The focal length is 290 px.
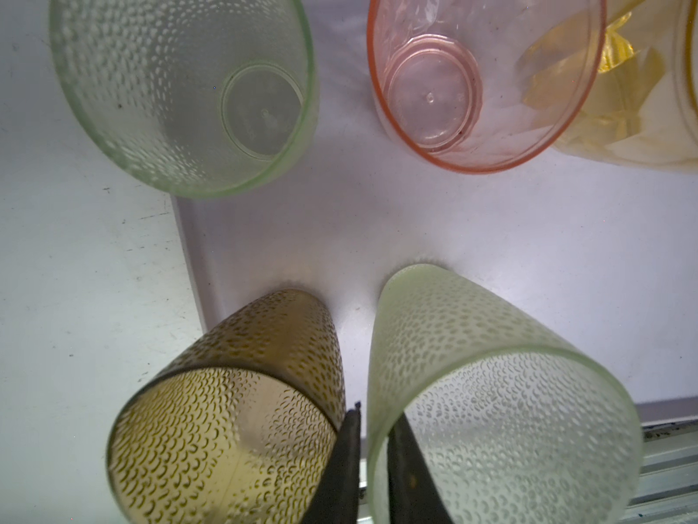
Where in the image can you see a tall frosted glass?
[500, 385]

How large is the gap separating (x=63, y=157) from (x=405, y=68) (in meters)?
0.193

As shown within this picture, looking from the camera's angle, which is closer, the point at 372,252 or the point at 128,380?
the point at 372,252

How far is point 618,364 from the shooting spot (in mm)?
194

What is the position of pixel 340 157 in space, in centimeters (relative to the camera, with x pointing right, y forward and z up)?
(-0.4, 16.7, 5.5)

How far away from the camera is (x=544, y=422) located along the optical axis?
102 millimetres

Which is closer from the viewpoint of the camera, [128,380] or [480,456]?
[480,456]

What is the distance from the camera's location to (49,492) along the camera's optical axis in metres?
0.235

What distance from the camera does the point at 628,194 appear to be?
16.5 centimetres

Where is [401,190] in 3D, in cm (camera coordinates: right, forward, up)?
(3.1, 17.0, 3.9)

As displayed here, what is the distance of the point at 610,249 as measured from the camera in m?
0.174

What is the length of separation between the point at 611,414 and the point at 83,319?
267 mm

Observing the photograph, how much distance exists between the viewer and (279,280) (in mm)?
187

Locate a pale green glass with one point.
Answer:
[183, 90]

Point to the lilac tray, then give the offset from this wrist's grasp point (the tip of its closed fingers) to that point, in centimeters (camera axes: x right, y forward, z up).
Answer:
(545, 272), offset (11.9, 8.4, 4.2)

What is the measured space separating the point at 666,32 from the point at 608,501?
4.98 inches

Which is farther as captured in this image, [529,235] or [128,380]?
[128,380]

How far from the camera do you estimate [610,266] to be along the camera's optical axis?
0.579 ft

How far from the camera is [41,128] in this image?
17.2 centimetres

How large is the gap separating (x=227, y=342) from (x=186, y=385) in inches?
1.90

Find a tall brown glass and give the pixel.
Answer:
(237,408)
